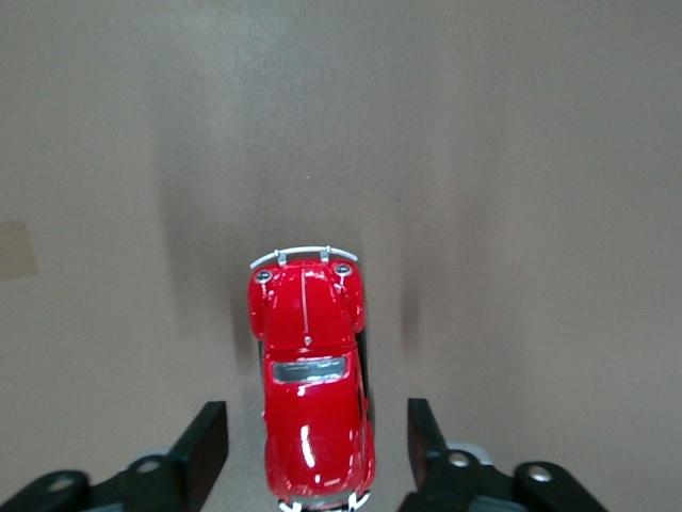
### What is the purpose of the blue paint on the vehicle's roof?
The roof is red, not blue.

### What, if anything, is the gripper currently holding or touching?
Nothing; the jaws are open.

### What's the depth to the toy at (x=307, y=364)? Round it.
14 centimetres

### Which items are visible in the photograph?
A toy car and two gripper fingers.

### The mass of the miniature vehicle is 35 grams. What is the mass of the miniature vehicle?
The mass of the miniature vehicle is 35 grams.

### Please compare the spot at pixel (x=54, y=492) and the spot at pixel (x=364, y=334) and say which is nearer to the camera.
the spot at pixel (x=54, y=492)

